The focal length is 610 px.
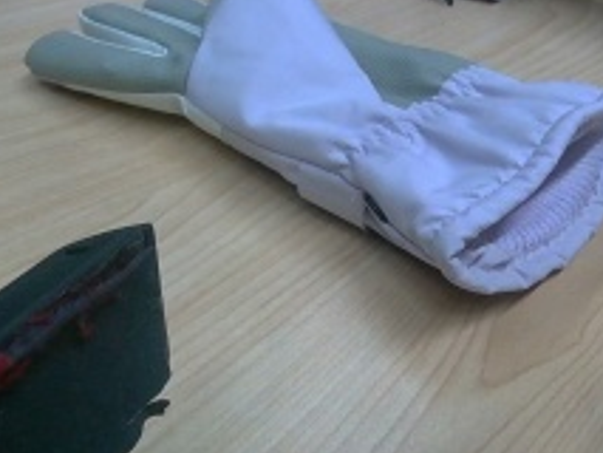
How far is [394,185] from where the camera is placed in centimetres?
16.8

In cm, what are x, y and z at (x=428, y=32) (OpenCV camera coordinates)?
(7.2, -11.0, 33.9)

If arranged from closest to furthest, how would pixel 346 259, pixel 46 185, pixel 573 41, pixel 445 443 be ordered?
pixel 445 443 → pixel 346 259 → pixel 46 185 → pixel 573 41

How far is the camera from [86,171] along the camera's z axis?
0.235m

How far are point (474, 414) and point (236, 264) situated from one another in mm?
85

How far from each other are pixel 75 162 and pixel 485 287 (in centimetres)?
15.8

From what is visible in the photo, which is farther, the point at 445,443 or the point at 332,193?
the point at 332,193

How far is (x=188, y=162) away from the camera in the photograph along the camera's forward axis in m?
0.238

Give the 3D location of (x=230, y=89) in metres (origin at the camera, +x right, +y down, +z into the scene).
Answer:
(-0.023, -0.047, 0.217)

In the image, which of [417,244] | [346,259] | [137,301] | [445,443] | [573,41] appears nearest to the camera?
[137,301]

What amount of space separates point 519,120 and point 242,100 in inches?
3.63

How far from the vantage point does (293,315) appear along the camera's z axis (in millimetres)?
173

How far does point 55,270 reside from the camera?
78 mm

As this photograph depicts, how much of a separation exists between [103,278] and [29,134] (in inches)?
7.89

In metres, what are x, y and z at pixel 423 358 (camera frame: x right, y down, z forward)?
(0.032, 0.035, 0.159)

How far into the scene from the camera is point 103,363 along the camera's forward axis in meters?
0.077

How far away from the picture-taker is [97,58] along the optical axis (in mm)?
259

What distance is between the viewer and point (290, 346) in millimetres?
165

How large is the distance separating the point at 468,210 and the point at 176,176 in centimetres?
11.6

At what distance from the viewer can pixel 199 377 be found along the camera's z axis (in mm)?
158

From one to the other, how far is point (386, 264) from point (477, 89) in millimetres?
66

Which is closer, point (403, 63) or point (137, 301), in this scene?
point (137, 301)

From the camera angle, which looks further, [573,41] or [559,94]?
[573,41]
